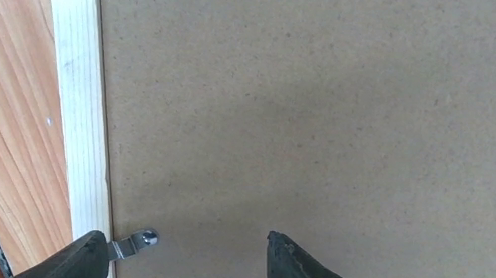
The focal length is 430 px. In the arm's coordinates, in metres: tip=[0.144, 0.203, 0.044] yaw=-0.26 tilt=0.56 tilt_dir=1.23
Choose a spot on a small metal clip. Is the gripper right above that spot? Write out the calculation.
Small metal clip: at (124, 248)
Spot straight below the gripper: (181, 221)
Gap right in the picture ≈ -0.023 m
Gap up in the picture ≈ -0.011 m
Picture right, in the arm's axes = (cos(yaw), sin(yaw)) = (cos(-0.26), sin(-0.26)) = (0.966, -0.257)
Picture up, in the arm's axes = (-sin(yaw), cos(yaw)) = (0.257, 0.966)
Move = gap right × picture right + gap up × picture up = -0.023 × (0.966, -0.257) + (-0.011) × (0.257, 0.966) = (-0.025, -0.005) m
Target = tip + move = (0.144, 0.203) + (-0.025, -0.005) = (0.119, 0.198) m
Distance to move = √((-0.025)² + (-0.005)²) = 0.025 m
Lined up (within 0.02 m)? 0.025 ≥ 0.02, so no
